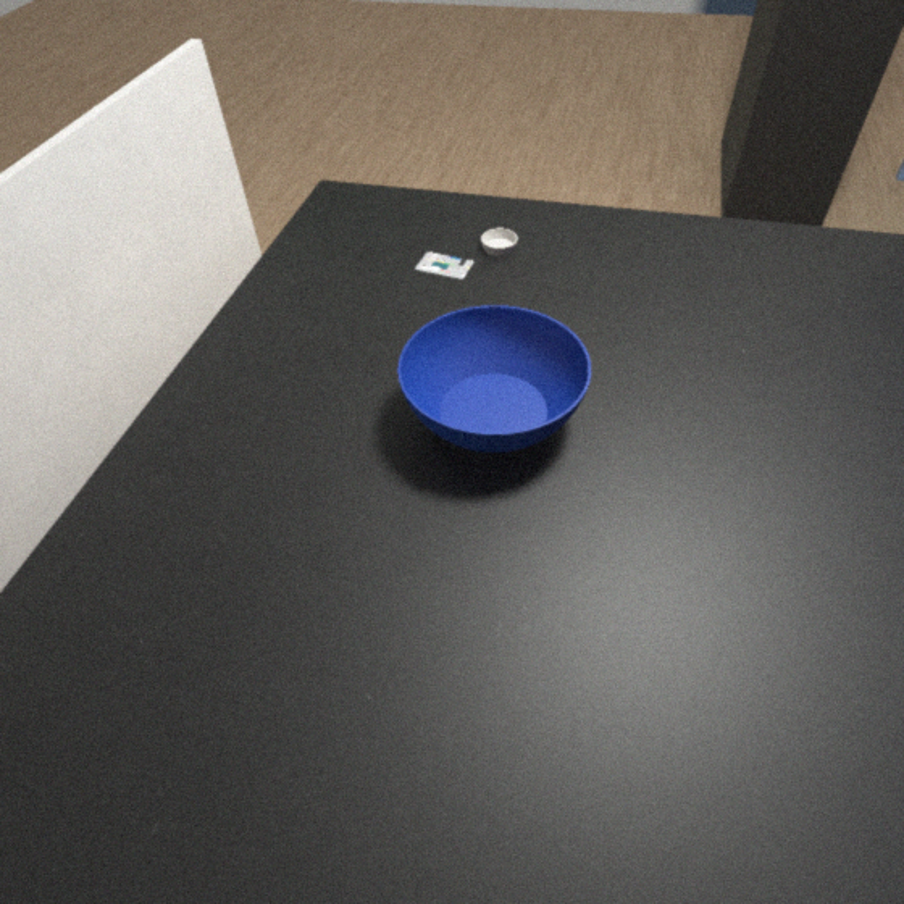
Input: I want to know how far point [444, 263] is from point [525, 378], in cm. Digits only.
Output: 31.6
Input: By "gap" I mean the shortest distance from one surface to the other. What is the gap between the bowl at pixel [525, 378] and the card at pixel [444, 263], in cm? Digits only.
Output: 20.5
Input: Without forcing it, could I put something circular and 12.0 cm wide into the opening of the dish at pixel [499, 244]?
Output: no
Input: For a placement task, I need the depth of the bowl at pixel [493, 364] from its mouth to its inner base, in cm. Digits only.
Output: 8.1
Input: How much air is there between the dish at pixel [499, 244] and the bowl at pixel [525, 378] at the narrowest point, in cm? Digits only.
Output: 25.6
